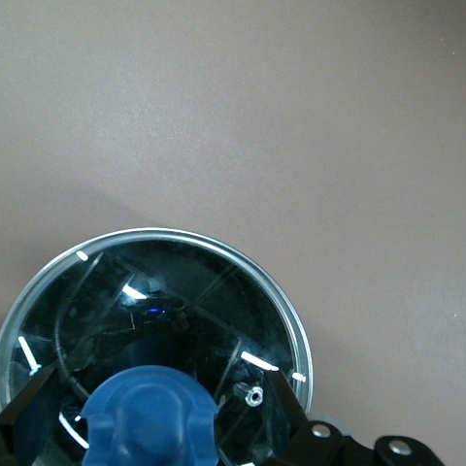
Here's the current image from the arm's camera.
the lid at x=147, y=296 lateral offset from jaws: left by 11 mm
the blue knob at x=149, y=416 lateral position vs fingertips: left by 5 mm
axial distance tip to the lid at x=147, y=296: 48 mm
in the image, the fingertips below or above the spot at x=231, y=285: below
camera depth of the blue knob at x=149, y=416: 155 mm
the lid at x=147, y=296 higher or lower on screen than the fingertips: higher
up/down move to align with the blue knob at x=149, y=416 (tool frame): down by 11 mm
